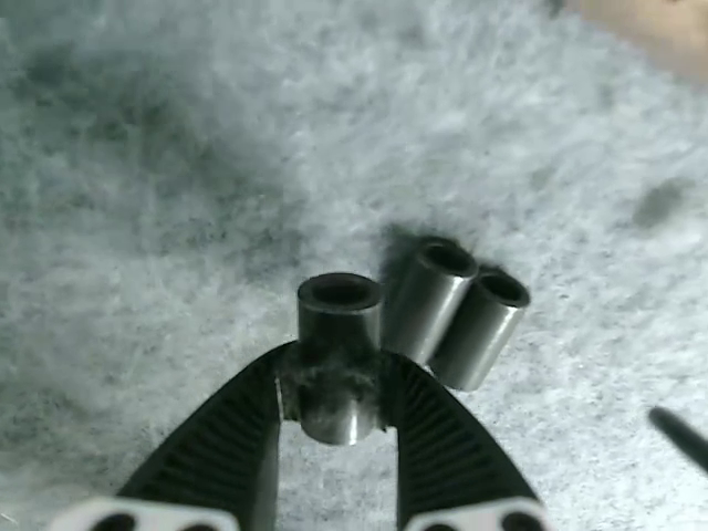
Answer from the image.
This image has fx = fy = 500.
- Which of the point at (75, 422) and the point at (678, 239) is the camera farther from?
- the point at (75, 422)
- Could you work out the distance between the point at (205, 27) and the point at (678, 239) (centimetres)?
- 13.0 centimetres
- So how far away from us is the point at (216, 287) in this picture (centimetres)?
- 14.3 centimetres
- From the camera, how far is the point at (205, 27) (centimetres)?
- 10.5 centimetres
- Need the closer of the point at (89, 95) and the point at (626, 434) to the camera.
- the point at (89, 95)
